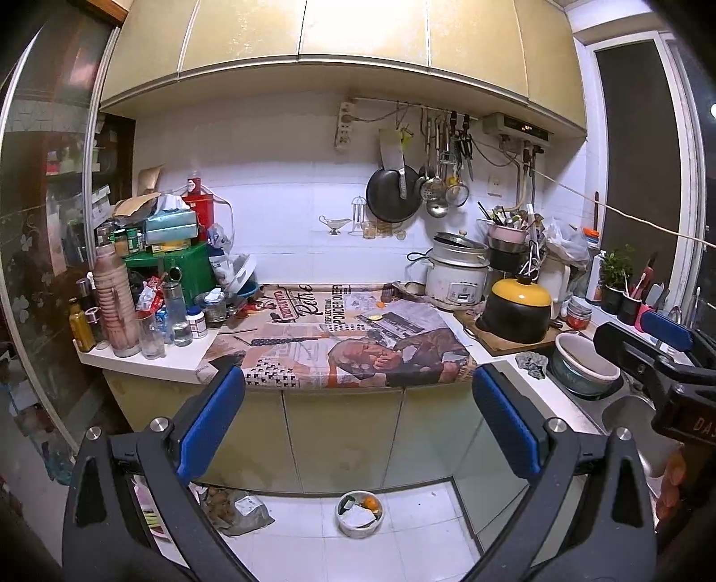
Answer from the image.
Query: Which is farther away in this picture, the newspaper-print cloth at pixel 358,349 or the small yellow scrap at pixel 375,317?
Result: the small yellow scrap
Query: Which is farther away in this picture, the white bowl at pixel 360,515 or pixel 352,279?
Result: pixel 352,279
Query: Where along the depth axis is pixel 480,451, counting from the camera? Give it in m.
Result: 0.811 meters
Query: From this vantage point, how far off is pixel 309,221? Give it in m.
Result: 1.068 meters
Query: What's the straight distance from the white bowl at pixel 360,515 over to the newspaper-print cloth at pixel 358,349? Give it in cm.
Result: 65.4 centimeters
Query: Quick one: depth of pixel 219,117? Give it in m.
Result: 0.851 meters
